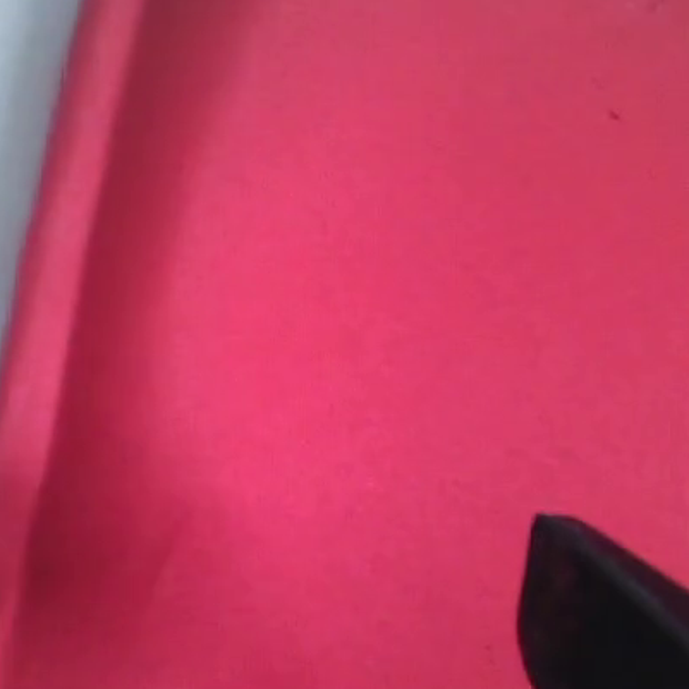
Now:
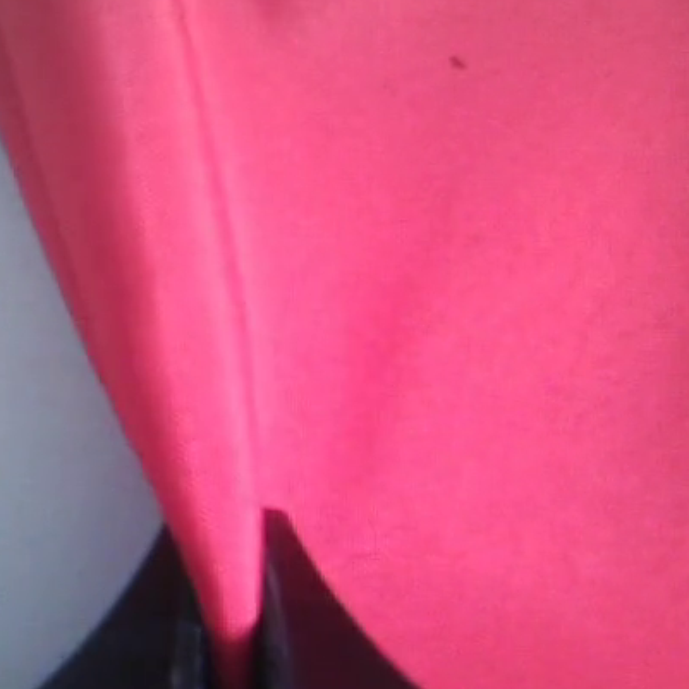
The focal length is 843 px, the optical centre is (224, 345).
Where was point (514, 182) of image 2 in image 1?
[571, 127]
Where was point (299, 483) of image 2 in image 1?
[383, 308]
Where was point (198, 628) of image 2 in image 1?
on the gripper
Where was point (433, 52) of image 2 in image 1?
[526, 20]
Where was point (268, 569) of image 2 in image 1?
on the gripper
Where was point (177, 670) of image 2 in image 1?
on the gripper
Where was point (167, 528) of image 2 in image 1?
on the gripper
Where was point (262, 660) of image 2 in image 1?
on the gripper
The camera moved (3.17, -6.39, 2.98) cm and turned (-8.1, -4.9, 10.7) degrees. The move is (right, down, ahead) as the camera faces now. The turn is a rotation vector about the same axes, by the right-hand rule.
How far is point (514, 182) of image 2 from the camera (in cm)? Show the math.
Same point in image 1: (571, 127)
Lens distortion: small
Without the rotation = (571, 127) rotated by (8.1, 4.9, -10.7) degrees = (617, -92)
Parallax in y = -92 - 182 = -274 px
Pixels from centre = -92 - 345 = -437 px
Depth = (focal length · move down - pixels from centre · move ahead) / parallax = (843 · (-6.39) - (-437) · 2.98) / (-274) = (-5386.77 - (-1302.26)) / (-274) = -4084.51 / (-274) = 14.9 cm
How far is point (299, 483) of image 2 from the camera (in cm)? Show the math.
Same point in image 1: (383, 308)
Lens distortion: small
Without the rotation = (383, 308) rotated by (8.1, 4.9, -10.7) degrees = (441, 149)
Parallax in y = 149 - 483 = -334 px
Pixels from centre = 149 - 345 = -196 px
Depth = (focal length · move down - pixels from centre · move ahead) / parallax = (843 · (-6.39) - (-196) · 2.98) / (-334) = (-5386.77 - (-584.08)) / (-334) = -4802.69 / (-334) = 14.4 cm
